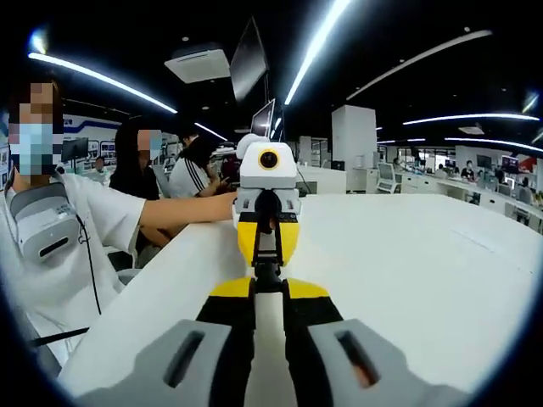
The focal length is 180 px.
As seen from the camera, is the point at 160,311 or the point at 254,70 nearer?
the point at 160,311

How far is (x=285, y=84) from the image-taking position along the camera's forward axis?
354.7cm

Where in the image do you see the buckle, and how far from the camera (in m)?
[266, 272], 0.143 m

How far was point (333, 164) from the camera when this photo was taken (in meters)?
4.862

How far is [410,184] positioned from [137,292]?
325.6 cm

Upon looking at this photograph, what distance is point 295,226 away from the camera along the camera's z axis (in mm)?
182

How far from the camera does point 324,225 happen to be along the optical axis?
1.173ft

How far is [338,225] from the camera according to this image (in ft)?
1.182

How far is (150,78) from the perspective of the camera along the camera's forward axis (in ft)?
7.301

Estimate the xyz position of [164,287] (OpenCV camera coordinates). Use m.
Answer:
(-0.118, 0.094, 0.156)

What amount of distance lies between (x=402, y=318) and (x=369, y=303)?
0.139 ft

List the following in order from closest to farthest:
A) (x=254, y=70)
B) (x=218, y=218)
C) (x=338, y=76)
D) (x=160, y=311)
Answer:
(x=160, y=311), (x=218, y=218), (x=254, y=70), (x=338, y=76)

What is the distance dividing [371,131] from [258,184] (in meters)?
5.131

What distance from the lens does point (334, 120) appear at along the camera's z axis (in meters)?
4.744

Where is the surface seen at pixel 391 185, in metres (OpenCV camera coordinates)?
(2.070, -0.295, 2.561)

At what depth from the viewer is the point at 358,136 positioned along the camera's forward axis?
162.88 inches

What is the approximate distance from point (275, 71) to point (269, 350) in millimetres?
3999
